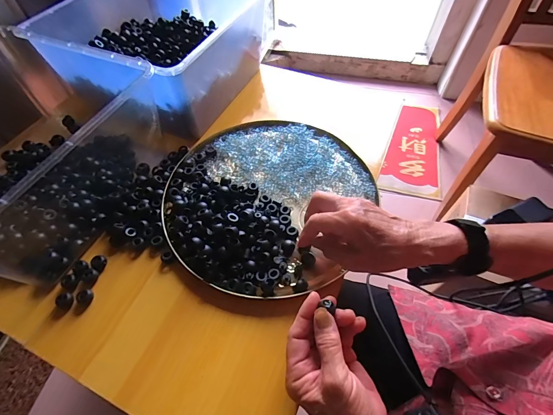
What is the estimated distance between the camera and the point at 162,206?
1.378 ft

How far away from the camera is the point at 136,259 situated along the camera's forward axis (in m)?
0.393

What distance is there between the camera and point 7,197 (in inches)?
10.75

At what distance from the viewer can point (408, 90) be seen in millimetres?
1392

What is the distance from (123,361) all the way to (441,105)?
4.823 feet

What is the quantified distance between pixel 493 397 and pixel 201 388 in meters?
0.295

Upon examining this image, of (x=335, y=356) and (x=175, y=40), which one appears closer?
(x=335, y=356)

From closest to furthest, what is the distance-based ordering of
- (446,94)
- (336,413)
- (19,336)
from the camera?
(336,413) → (19,336) → (446,94)

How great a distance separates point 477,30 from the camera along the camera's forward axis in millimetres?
1151

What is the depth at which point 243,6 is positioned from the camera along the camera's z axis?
775 millimetres

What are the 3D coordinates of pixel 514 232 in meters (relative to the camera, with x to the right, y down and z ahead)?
(0.246, 0.026, 0.316)

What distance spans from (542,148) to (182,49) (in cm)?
77.3

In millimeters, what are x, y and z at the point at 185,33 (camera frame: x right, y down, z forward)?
(-184, -352, 618)

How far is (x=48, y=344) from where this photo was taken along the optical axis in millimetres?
336

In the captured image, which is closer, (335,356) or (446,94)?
(335,356)

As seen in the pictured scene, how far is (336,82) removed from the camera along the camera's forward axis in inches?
56.73

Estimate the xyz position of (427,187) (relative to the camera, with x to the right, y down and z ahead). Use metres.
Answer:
(0.534, -0.070, 1.079)

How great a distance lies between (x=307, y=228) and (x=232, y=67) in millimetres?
340

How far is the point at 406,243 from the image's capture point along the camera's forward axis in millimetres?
301

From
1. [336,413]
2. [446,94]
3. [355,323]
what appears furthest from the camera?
[446,94]

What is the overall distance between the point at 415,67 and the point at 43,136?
143.8cm

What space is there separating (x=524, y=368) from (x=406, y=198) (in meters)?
0.806

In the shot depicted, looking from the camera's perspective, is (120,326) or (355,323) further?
(120,326)
